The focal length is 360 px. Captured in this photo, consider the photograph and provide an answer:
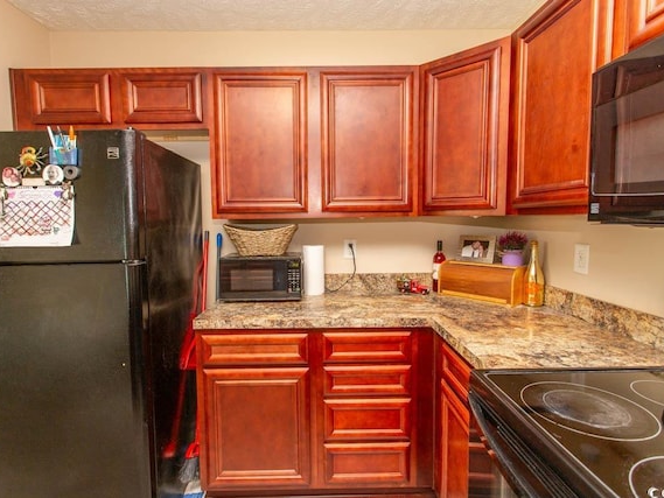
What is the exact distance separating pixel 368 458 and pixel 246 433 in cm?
57

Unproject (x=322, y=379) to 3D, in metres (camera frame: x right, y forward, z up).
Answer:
(-0.04, 1.65, -0.59)

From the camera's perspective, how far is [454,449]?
1.45m

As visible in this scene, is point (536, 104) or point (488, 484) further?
point (536, 104)

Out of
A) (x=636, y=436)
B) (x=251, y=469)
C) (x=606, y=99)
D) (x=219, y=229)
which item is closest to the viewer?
(x=636, y=436)

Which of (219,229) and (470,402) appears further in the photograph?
(219,229)

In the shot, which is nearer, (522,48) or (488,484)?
(488,484)

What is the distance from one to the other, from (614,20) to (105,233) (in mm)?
1758

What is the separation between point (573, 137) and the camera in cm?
120

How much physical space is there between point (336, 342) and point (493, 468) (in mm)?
806

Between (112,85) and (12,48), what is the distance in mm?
526

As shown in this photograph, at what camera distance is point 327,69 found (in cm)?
178

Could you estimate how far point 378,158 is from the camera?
6.05 ft

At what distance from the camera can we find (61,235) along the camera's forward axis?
51.1 inches

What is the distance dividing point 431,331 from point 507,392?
71 cm

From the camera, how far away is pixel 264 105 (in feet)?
5.85

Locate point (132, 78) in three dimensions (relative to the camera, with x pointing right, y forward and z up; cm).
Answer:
(-98, 176, 84)

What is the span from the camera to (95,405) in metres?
1.37

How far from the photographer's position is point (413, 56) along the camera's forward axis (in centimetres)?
213

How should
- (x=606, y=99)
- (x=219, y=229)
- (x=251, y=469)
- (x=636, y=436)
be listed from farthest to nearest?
(x=219, y=229) → (x=251, y=469) → (x=606, y=99) → (x=636, y=436)

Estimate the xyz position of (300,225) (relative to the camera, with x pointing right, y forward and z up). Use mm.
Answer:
(-196, 2225, 143)

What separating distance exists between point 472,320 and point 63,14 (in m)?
2.51

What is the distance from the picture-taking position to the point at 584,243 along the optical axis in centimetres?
160
